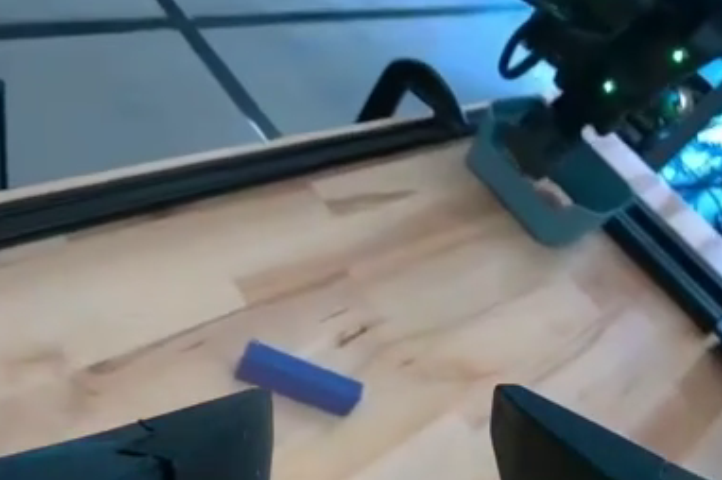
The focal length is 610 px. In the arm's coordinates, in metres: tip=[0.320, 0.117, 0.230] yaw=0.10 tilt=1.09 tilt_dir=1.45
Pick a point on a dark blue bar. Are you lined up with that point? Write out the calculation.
Dark blue bar: at (303, 378)
Where the gripper would land if lowered vertically: below the picture
Offset right in the picture ~ 0.062 m
Offset up in the picture ~ 0.151 m
Picture right, in the arm's axes = (cos(yaw), sin(yaw)) = (cos(0.10), sin(0.10)) = (0.995, 0.100)
Picture up, in the arm's axes = (-sin(yaw), cos(yaw)) = (-0.100, 0.995)
Move = offset right * picture right + offset up * picture up = 0.062 * (0.995, 0.100) + 0.151 * (-0.100, 0.995) = (0.047, 0.156) m
Goal = tip + move = (0.320, 0.117) + (0.047, 0.156) = (0.367, 0.273) m
Length of the move = sqrt(0.047**2 + 0.156**2) = 0.163 m
Lined up (within 0.02 m)? 0.163 >= 0.02, so no
